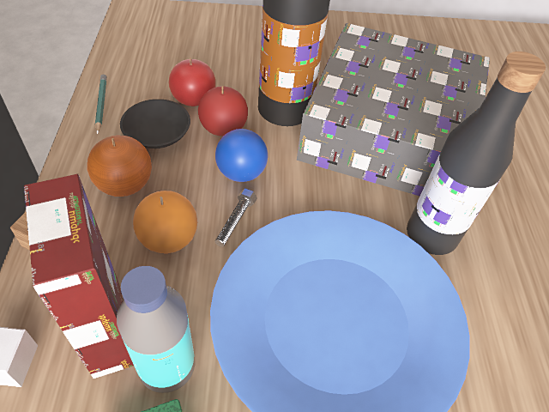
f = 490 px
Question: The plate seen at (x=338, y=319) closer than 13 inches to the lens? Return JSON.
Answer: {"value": false}

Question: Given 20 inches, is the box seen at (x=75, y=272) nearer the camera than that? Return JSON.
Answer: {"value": true}

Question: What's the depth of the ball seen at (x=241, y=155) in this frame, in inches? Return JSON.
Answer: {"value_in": 21.7}

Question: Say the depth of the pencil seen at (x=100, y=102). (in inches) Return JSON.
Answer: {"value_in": 25.9}

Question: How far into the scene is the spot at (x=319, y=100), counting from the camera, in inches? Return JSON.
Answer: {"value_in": 22.9}

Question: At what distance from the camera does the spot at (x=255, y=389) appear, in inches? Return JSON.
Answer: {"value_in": 17.0}

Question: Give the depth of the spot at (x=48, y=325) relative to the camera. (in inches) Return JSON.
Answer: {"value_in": 18.6}

